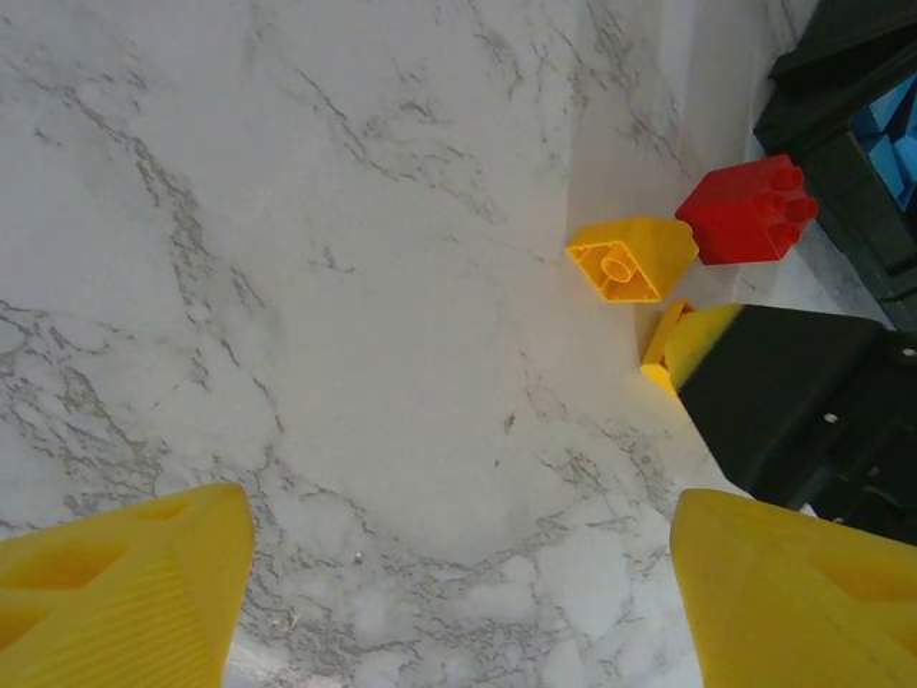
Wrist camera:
[request] In the camera view, which horizontal direction from the gripper is the red lego at (747, 211) in?
[reply] right
[request] Would moving the yellow lego at (632, 258) left or right bring it to the horizontal centre of the image?
[reply] left
[request] Looking at this image, if the gripper moves 200 millimetres forward, will the fingertips travel beyond the yellow lego at (632, 258)?
[reply] yep
